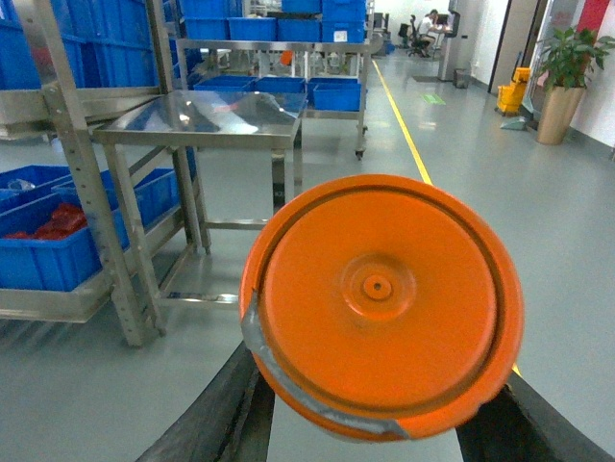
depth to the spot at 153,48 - 145.8 centimeters
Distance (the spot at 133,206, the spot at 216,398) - 123.9 centimeters
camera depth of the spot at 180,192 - 175.2 centimeters
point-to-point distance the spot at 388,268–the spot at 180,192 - 180.8 centimeters
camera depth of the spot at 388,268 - 6.8 centimeters
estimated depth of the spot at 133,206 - 117.4 centimeters
